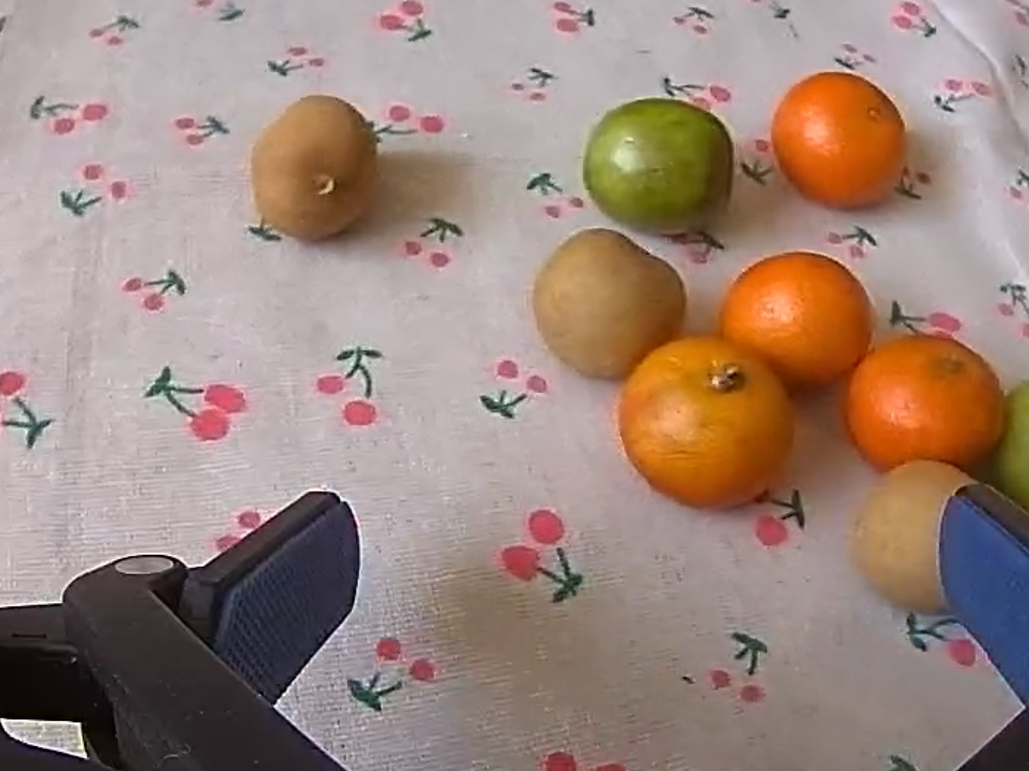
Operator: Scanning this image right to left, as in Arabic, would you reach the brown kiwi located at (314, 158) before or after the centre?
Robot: After.
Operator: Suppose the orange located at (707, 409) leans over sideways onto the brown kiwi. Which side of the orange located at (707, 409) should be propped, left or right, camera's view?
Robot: Left.
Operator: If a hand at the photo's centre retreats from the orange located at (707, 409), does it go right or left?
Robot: Left.
